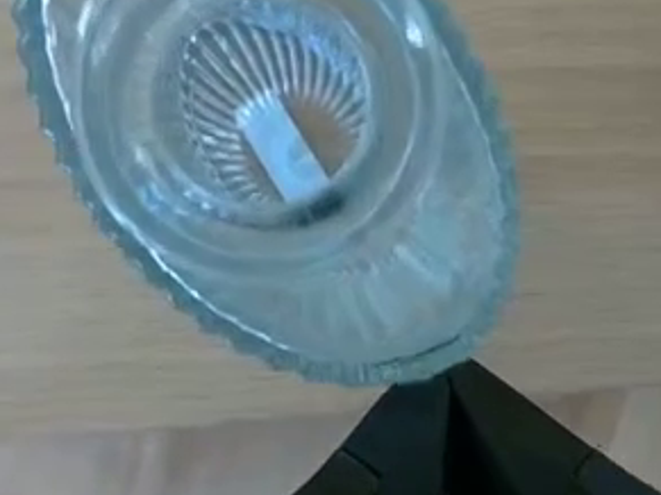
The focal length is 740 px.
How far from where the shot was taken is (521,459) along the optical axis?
0.07 m

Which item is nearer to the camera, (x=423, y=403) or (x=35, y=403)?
(x=423, y=403)

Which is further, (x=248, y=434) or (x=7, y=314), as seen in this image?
(x=248, y=434)

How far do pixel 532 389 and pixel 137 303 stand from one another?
82 millimetres

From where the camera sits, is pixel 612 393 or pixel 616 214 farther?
pixel 612 393

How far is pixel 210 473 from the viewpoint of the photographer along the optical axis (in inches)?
7.69

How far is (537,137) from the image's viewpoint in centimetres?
14.7

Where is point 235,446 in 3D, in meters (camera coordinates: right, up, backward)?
(-0.025, -0.052, -0.195)

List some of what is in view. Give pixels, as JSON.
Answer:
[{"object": "clear vase", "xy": [414, 353]}]

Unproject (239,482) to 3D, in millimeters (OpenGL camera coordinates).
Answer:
(-24, -62, -195)

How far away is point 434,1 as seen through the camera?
145 millimetres

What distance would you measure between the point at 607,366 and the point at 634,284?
18 millimetres

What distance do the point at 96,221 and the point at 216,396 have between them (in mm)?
42

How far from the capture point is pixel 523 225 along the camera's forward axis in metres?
0.15

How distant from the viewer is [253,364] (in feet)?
0.49

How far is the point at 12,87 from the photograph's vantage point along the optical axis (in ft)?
0.48

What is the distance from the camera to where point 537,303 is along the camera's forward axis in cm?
14.8

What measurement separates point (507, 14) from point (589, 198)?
41 mm
